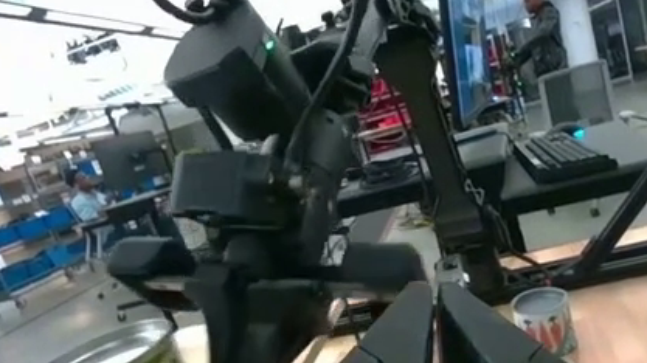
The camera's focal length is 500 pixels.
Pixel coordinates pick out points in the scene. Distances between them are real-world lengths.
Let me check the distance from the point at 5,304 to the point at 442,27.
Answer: 6.03 m
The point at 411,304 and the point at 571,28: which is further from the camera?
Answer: the point at 571,28
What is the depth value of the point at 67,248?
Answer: 5.93 m
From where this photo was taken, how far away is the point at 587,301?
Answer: 0.61 m
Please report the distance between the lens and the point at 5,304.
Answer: 5.61 m
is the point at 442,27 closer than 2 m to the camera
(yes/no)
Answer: yes
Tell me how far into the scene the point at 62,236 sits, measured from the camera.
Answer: 5.90 m
